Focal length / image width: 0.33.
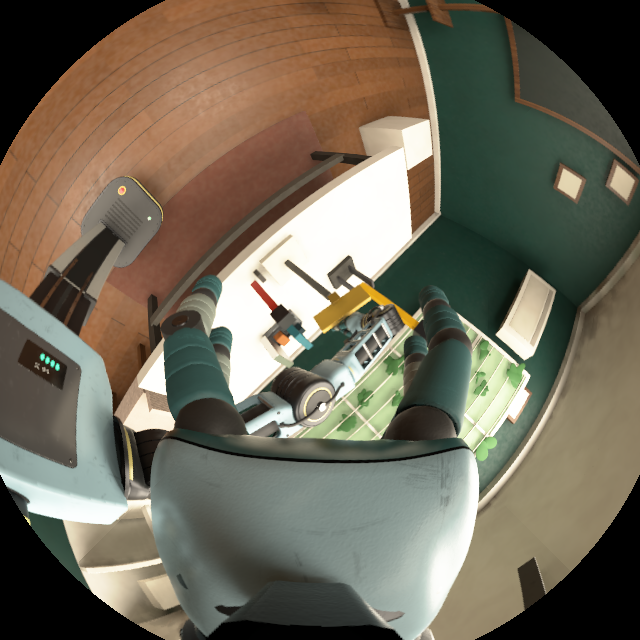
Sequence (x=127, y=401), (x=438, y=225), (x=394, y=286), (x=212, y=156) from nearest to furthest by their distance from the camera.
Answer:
(x=212, y=156)
(x=127, y=401)
(x=394, y=286)
(x=438, y=225)

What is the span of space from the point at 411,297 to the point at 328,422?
6.342ft

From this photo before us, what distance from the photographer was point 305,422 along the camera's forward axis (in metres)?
0.321

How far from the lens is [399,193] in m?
1.134

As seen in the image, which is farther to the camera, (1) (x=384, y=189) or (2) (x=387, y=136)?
(2) (x=387, y=136)

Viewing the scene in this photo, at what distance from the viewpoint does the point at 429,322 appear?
87 millimetres

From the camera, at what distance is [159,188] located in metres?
0.894

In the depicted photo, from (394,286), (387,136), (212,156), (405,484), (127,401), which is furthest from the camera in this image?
(394,286)

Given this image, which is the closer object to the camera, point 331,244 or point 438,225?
point 331,244

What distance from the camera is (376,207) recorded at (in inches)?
43.16

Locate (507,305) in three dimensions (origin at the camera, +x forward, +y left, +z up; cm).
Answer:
(214.0, -256.9, 19.9)

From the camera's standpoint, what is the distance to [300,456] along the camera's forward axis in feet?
0.102

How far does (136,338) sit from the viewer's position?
133.5 centimetres

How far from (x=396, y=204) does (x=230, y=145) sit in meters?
1.176

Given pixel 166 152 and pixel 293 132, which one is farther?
pixel 293 132

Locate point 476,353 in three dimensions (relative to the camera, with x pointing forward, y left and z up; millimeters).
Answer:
(2007, -1817, -389)

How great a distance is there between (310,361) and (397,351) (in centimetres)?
114.4

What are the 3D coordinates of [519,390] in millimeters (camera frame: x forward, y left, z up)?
(1589, -2270, -802)

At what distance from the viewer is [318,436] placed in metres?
2.244

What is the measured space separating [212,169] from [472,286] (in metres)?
3.216

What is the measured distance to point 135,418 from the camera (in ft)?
3.567

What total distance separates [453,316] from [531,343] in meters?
2.731

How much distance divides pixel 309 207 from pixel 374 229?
1.729ft
